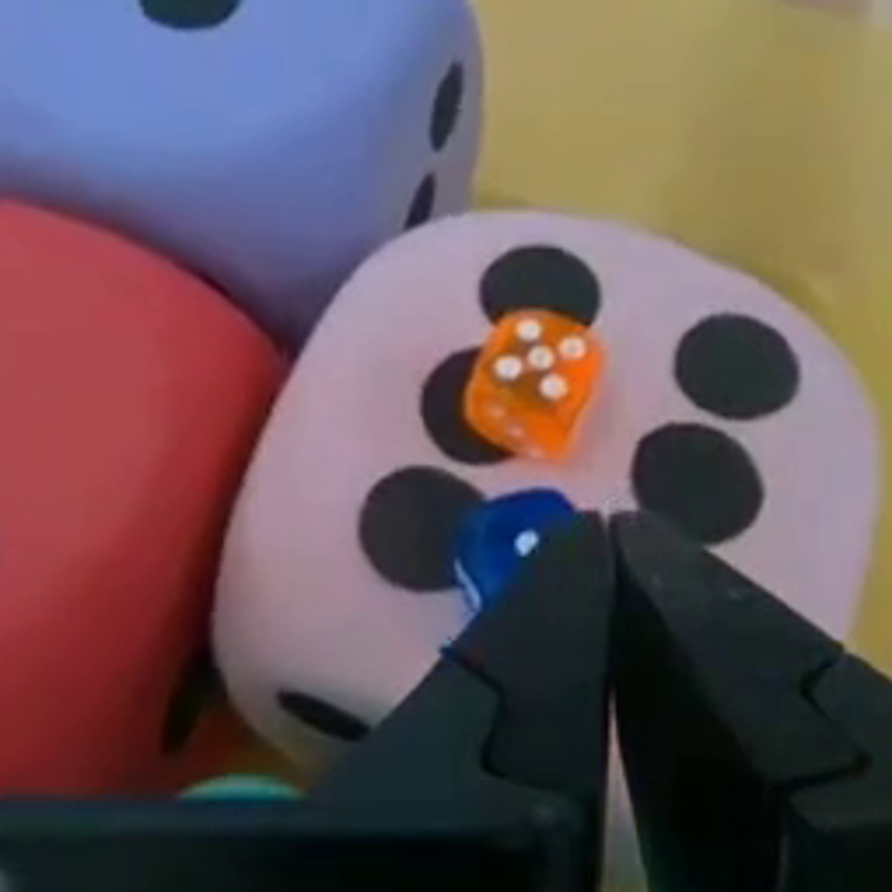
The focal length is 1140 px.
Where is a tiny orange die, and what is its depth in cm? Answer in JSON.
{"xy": [536, 383], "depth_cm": 13.7}
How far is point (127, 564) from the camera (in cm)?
14.1
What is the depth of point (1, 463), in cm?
14.2
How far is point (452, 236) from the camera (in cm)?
16.5
